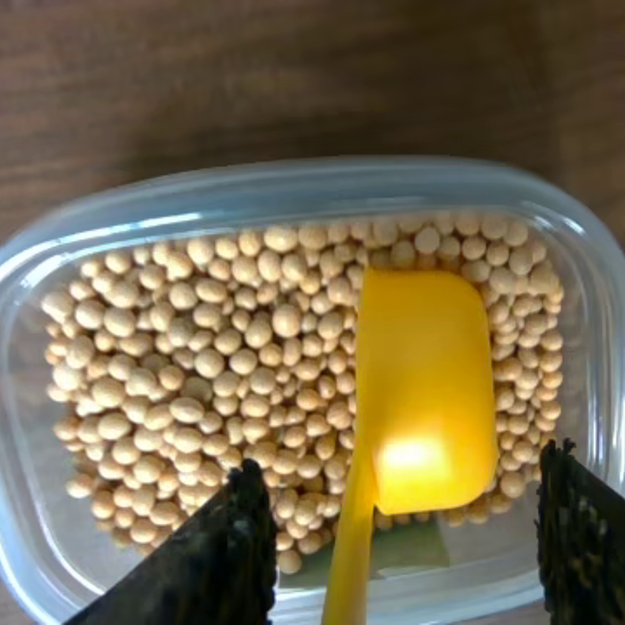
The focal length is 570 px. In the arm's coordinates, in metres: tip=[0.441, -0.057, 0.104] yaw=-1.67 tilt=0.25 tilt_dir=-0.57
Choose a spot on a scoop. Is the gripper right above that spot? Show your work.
Scoop: pixel (426, 445)
Spot straight below the gripper: (373, 443)
Offset right in the picture ≈ 0.011 m
Offset up in the picture ≈ 0.000 m
Picture right, in the arm's axes = (cos(yaw), sin(yaw)) = (cos(-1.67), sin(-1.67)) = (-0.099, -0.995)
Picture up, in the arm's axes = (-sin(yaw), cos(yaw)) = (0.995, -0.099)
Move = offset right * picture right + offset up * picture up = 0.011 * (-0.099, -0.995) + 0.000 * (0.995, -0.099) = (-0.001, -0.011) m
New position = tip + move = (0.441, -0.057) + (-0.001, -0.011) = (0.440, -0.068) m
Distance to move = sqrt((-0.001)^2 + (-0.011)^2) = 0.011 m
Lined up (within 0.02 m)? 0.011 < 0.02, so yes
